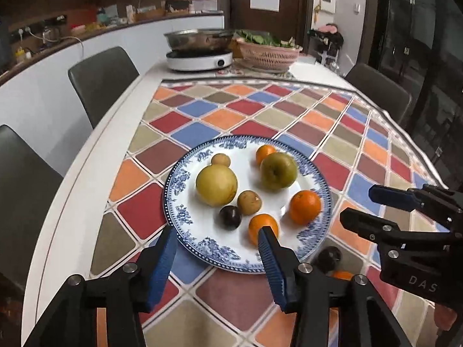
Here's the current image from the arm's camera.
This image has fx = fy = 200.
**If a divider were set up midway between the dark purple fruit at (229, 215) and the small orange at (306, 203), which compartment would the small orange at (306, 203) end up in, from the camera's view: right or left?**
right

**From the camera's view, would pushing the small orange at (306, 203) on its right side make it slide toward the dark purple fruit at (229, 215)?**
yes

